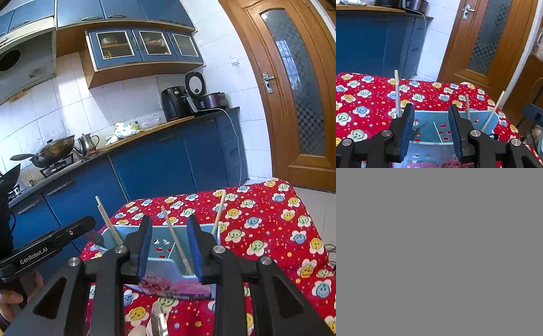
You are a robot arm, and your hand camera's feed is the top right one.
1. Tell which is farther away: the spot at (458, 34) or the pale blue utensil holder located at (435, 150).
The spot at (458, 34) is the more distant one.
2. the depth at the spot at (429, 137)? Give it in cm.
22.8 cm, roughly.
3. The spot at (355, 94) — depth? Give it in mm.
Depth: 318 mm.
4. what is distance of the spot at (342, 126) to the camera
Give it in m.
The depth is 0.220 m.
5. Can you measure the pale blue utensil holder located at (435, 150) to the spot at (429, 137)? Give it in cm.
It's about 7.0 cm.
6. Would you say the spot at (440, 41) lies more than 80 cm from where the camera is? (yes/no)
Yes
